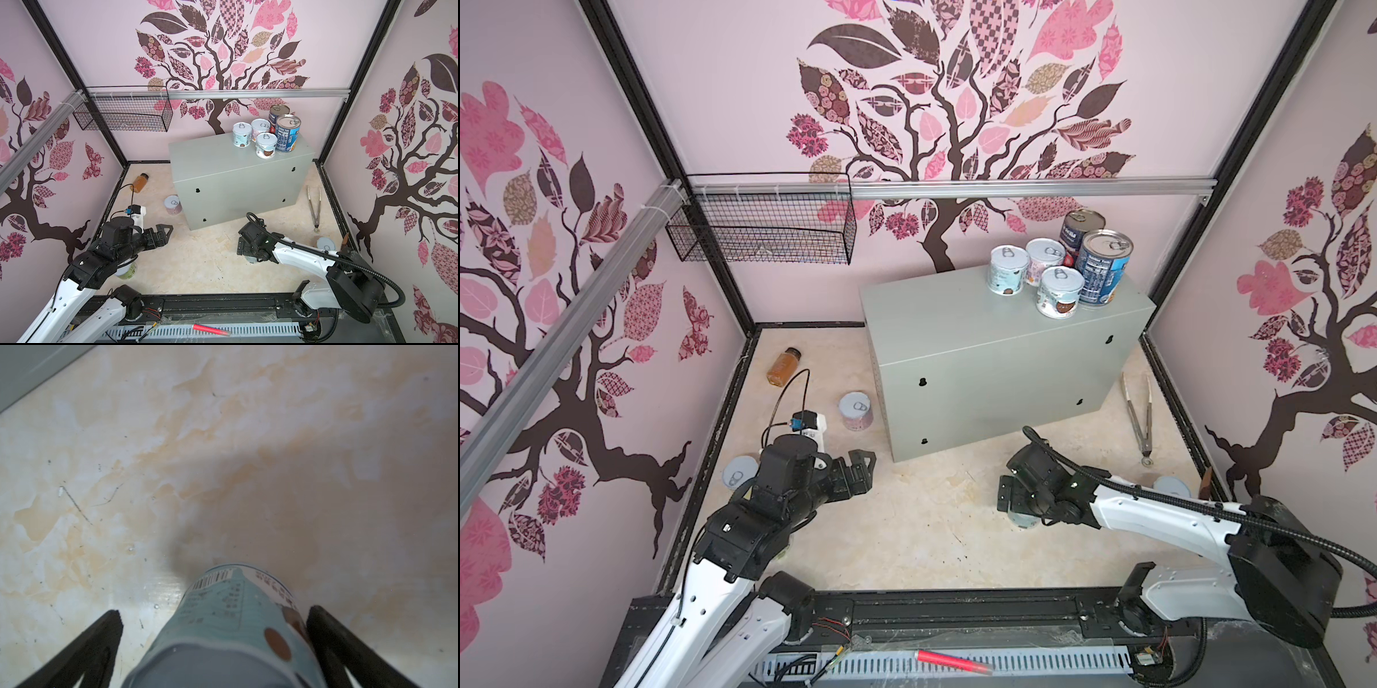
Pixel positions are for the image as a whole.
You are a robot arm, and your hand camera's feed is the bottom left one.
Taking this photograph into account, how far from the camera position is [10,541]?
137mm

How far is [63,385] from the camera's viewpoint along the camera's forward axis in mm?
117

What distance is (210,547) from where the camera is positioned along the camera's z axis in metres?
0.118

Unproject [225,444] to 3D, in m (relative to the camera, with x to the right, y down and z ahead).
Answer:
(-0.002, -0.039, 0.110)

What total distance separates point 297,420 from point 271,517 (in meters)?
0.050

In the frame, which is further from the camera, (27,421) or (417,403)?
(27,421)

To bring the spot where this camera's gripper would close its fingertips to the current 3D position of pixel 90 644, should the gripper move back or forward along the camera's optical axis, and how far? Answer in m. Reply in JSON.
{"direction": "back", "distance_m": 0.025}

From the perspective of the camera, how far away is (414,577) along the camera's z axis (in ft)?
0.352

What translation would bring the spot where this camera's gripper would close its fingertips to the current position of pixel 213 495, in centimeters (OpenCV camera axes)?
(-0.1, -5.8, 1.8)

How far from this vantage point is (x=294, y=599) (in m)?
0.115

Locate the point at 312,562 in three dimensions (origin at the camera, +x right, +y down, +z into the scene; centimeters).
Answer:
(4.5, 2.4, 11.2)

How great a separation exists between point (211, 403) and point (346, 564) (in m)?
0.112

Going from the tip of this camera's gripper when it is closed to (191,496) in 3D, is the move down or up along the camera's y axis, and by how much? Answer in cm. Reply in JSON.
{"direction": "up", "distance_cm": 5.8}

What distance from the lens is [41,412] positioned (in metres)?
0.121

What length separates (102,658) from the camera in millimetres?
80

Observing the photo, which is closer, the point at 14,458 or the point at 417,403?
the point at 417,403

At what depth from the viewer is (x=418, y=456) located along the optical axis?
0.100 meters

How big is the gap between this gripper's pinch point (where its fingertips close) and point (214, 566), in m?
0.029

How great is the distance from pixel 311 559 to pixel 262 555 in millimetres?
26

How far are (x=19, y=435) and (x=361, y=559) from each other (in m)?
0.235

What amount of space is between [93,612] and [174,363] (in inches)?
6.52

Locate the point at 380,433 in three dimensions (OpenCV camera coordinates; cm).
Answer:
(7.5, -3.9, 10.1)

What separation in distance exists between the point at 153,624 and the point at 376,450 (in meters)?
0.161

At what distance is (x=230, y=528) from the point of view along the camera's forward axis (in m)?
0.115
